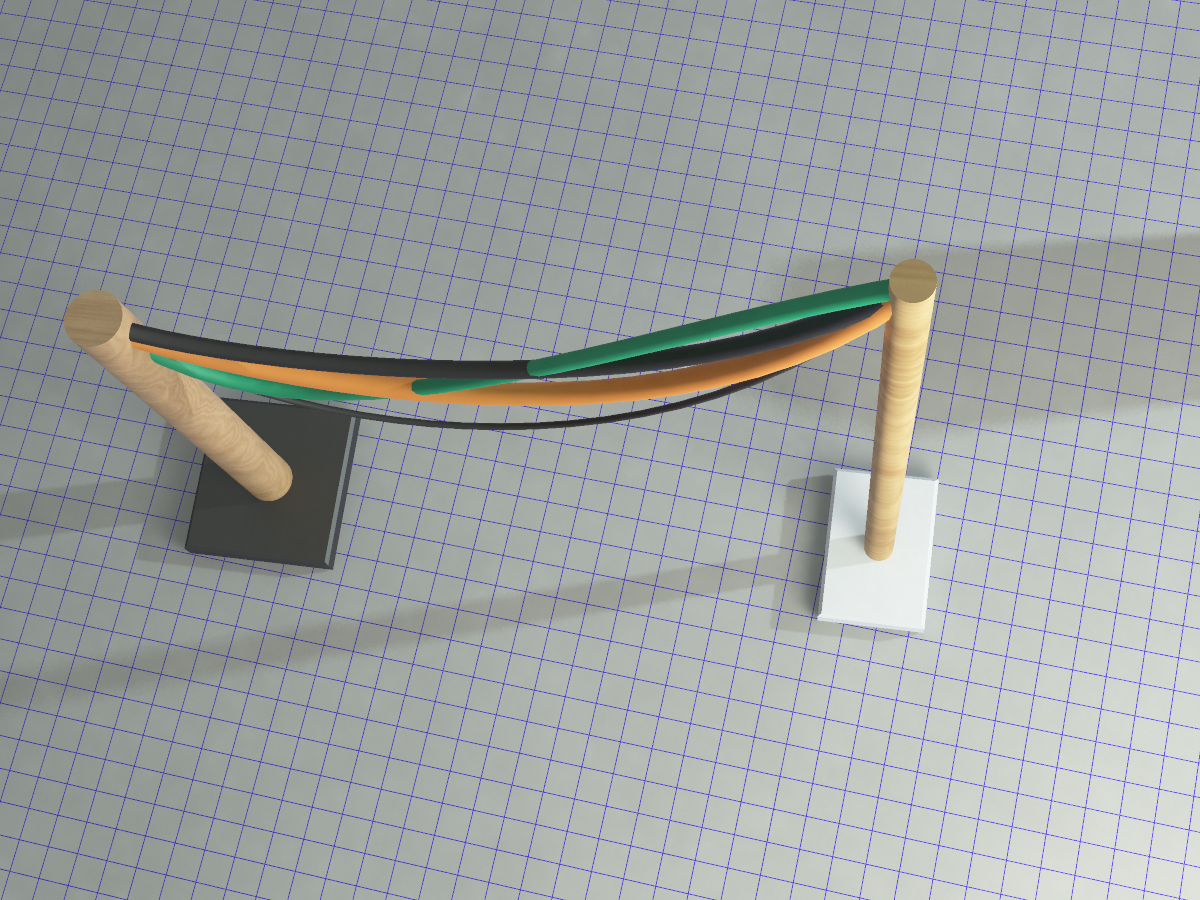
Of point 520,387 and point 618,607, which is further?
point 618,607

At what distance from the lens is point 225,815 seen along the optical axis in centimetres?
104.4

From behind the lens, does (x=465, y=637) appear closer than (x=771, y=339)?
No

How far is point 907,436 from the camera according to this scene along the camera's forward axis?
79.8 cm

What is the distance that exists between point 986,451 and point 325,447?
0.389 meters

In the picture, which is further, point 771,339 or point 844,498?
point 844,498

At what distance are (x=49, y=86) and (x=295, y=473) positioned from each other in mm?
330

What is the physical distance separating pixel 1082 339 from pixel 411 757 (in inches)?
18.09

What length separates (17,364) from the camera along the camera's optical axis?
3.737ft

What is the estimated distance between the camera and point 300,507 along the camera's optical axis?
107.5cm

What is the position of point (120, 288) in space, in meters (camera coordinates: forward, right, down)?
(1.146, -0.303, -0.102)

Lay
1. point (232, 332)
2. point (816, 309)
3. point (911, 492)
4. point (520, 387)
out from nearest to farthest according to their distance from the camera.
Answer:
1. point (816, 309)
2. point (520, 387)
3. point (911, 492)
4. point (232, 332)

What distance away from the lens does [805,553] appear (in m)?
1.047

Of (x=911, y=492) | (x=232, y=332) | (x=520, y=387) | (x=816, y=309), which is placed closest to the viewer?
(x=816, y=309)

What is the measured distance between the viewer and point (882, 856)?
995 millimetres

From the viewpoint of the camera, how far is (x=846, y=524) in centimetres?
103.3

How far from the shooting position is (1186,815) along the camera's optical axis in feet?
3.222

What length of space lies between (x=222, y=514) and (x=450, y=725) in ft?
0.613

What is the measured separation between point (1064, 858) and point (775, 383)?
0.314 m

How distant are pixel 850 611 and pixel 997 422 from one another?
144 mm

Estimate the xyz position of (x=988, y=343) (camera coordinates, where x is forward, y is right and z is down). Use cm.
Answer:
(106.9, 22.9, -6.3)

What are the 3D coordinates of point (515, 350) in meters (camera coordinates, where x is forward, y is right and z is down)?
(1.103, -0.051, -0.060)

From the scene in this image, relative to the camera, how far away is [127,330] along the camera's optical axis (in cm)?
82.5
